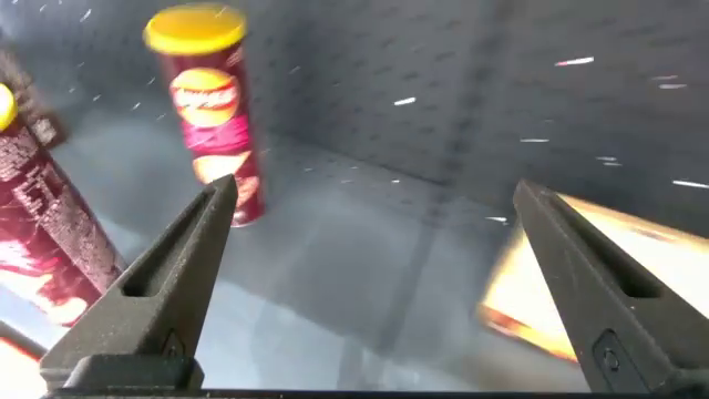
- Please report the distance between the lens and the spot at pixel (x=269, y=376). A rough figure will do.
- About 0.31 meters
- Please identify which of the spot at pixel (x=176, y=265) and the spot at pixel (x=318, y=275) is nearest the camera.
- The spot at pixel (x=176, y=265)
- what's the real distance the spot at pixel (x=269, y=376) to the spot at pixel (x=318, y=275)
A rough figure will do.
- About 0.11 meters
